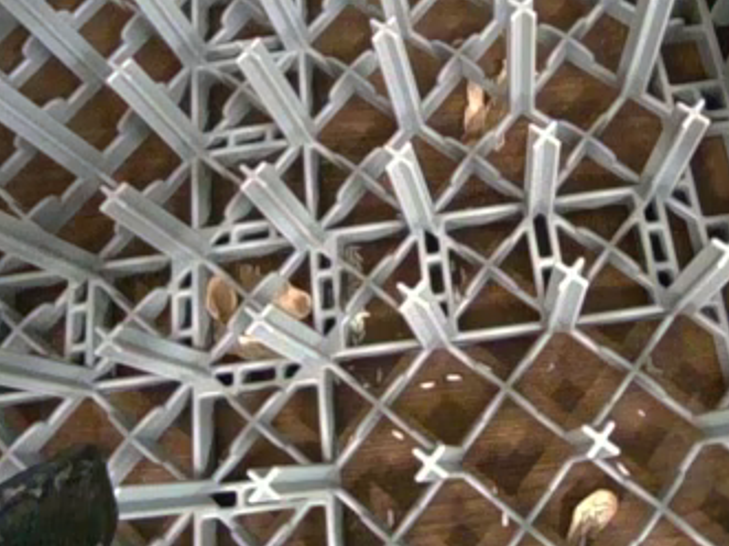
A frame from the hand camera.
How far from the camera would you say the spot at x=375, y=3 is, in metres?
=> About 0.371 metres.
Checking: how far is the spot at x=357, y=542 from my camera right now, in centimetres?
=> About 30.7 centimetres.
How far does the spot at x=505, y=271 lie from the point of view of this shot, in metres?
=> About 0.318 metres.
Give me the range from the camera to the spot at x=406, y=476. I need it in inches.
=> About 12.3 inches.
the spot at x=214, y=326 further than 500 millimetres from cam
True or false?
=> False.
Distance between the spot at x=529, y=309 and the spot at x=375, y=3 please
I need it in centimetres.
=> About 18.1 centimetres.
